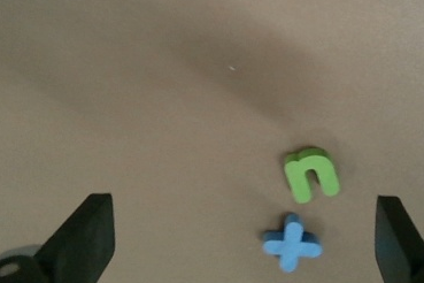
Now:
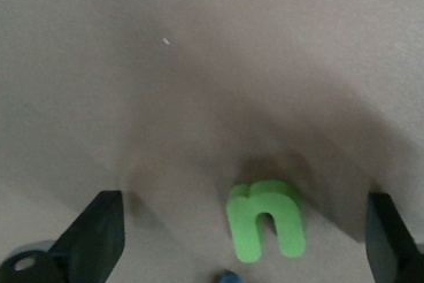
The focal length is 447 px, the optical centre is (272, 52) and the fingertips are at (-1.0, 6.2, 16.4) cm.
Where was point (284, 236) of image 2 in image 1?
[324, 182]
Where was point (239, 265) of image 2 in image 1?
[297, 206]
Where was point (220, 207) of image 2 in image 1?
[280, 168]
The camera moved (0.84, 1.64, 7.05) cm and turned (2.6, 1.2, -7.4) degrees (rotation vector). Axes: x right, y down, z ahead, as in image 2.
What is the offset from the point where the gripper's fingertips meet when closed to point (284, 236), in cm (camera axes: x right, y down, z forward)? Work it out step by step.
Same point in image 1: (324, 182)
Lens distortion: small
With the camera's turn undone = (324, 182) rotated by (-2.6, -1.2, 7.4) degrees = (297, 209)
Parallax in y = 209 - 236 = -27 px
Pixels from centre = 209 - 52 = 157 px
Depth = (focal length * move down - pixels from centre * move ahead) / parallax = (447 * 1.64 - 157 * 7.05) / (-27) = (733.08 - 1106.85) / (-27) = -373.77 / (-27) = 13.8 cm
Right of the camera = (x - centre x) * depth / focal length = (284 - 272) * 13.8 / 447 = 0.4 cm
Down from the camera = (y - centre y) * depth / focal length = (236 - 52) * 13.8 / 447 = 5.7 cm
Offset = (right, down, depth) - fingertips = (0.4, 5.7, 13.8) - (-1.0, 6.2, 16.4) = (1.4, -0.5, -2.6) cm
Between the fingers? yes
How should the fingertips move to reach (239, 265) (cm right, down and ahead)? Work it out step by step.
Same point in image 1: (297, 206)
Lens distortion: small
With the camera's turn undone = (297, 206) rotated by (-2.6, -1.2, 7.4) degrees = (266, 230)
Parallax in y = 230 - 265 = -35 px
Pixels from centre = 230 - 52 = 178 px
Depth = (focal length * move down - pixels from centre * move ahead) / parallax = (447 * 1.64 - 178 * 7.05) / (-35) = (733.08 - 1254.9) / (-35) = -521.82 / (-35) = 14.9 cm
Right of the camera = (x - centre x) * depth / focal length = (239 - 272) * 14.9 / 447 = -1.1 cm
Down from the camera = (y - centre y) * depth / focal length = (265 - 52) * 14.9 / 447 = 7.1 cm
Offset = (right, down, depth) - fingertips = (-1.1, 7.1, 14.9) - (-1.0, 6.2, 16.4) = (-0.1, 0.9, -1.5) cm
Between the fingers? yes
